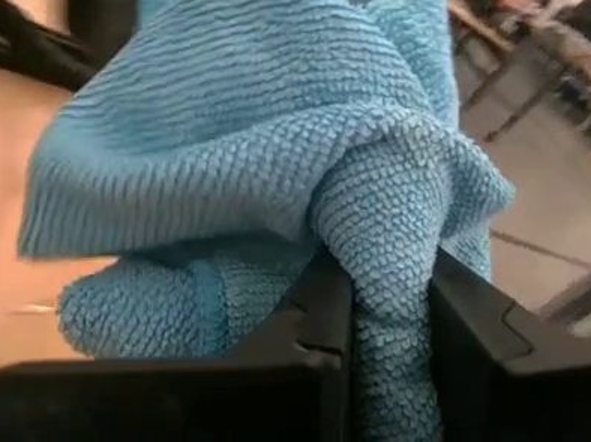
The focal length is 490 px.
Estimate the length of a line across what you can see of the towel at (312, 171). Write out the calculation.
Real size ~ 9.8 cm
Edge pixels: (74, 99), (486, 224)
Apparent size = sqrt((486 - 74)**2 + (224 - 99)**2) = 431 px
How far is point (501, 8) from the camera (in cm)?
350.0
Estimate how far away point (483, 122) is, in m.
4.079
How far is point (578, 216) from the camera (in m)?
3.953
